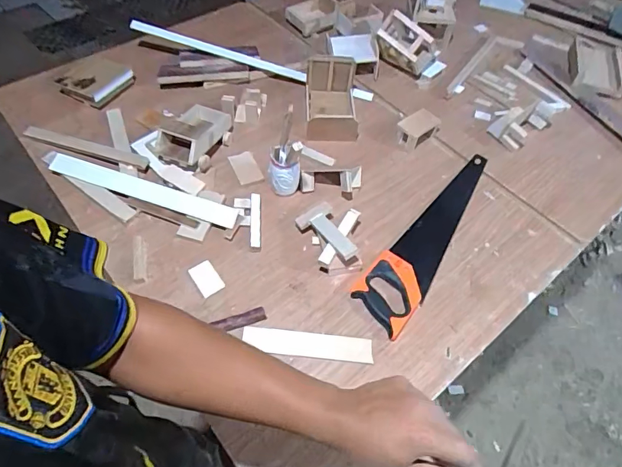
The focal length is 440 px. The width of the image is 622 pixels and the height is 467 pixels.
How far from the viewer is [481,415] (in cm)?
140.9

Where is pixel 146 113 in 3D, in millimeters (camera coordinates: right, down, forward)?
(-382, -278, 1026)

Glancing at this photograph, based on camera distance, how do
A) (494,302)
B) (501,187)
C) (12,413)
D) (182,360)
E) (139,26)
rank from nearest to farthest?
(12,413), (182,360), (494,302), (501,187), (139,26)

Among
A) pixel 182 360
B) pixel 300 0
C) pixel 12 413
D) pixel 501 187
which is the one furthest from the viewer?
pixel 300 0

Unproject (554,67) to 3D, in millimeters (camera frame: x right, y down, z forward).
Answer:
(649, -441, 1172)

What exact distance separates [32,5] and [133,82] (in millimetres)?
1757

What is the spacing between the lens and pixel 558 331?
5.262ft

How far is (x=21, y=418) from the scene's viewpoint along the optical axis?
215mm

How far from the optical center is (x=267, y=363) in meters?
0.426

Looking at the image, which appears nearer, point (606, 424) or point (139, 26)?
point (139, 26)

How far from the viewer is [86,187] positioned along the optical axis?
907mm

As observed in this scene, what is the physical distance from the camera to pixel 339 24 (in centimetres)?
123.4

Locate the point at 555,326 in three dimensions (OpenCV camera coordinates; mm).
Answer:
(895, 339, 1613)

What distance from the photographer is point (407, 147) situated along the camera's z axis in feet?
3.477

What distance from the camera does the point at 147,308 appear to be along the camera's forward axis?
1.358 feet

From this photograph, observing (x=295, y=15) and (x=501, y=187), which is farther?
(x=295, y=15)

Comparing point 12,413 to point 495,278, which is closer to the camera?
point 12,413

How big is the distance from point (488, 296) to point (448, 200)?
0.787ft

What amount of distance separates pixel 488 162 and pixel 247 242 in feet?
1.965

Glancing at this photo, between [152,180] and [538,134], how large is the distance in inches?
36.46

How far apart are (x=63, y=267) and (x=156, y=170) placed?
0.646 metres

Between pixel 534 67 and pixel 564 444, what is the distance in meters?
1.137

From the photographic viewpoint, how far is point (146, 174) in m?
0.932
